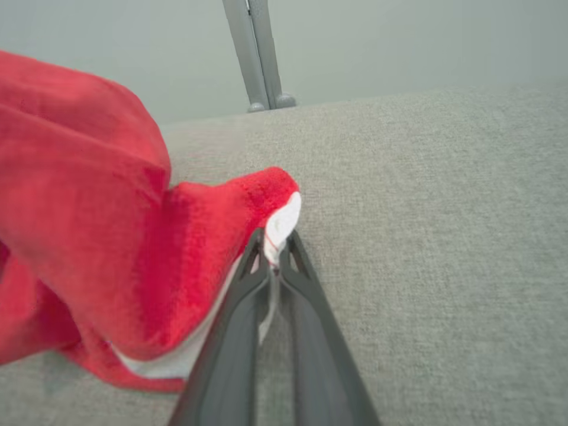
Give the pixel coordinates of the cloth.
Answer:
[63,196]

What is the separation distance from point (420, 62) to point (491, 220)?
19.36 inches

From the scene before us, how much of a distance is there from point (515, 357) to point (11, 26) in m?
0.803

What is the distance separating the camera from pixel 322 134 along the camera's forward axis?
21.6cm

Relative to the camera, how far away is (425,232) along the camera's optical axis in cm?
13.6

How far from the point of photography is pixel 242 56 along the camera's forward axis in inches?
20.29

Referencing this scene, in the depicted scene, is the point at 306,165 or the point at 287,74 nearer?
the point at 306,165

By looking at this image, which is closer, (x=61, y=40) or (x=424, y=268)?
(x=424, y=268)

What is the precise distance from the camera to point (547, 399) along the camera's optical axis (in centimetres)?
8.7

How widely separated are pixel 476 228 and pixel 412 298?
0.160ft

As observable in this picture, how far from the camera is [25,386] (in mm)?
108

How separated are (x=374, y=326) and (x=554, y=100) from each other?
0.217m

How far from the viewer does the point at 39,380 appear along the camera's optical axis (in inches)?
4.31

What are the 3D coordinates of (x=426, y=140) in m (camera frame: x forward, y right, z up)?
(0.189, 0.090, 0.046)

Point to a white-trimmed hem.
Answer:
(280, 224)

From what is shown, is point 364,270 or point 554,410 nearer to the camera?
point 554,410

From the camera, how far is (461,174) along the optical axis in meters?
0.160

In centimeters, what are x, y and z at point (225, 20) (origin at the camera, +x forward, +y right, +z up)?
(47.4, -9.7, 32.1)

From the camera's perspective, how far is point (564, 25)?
46.5 cm
